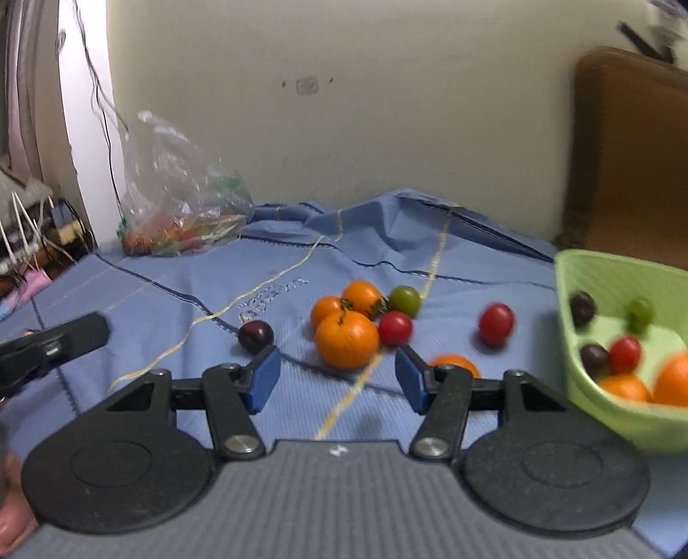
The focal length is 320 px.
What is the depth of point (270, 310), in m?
0.279
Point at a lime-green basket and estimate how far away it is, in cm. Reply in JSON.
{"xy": [602, 275], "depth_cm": 19.8}
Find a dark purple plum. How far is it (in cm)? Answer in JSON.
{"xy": [255, 337], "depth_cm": 22.3}
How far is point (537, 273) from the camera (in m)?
0.285
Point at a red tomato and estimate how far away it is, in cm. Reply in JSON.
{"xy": [394, 328], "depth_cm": 21.4}
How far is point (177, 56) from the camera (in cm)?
44.8
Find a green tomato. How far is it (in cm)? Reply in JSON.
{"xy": [405, 300], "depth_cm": 23.9}
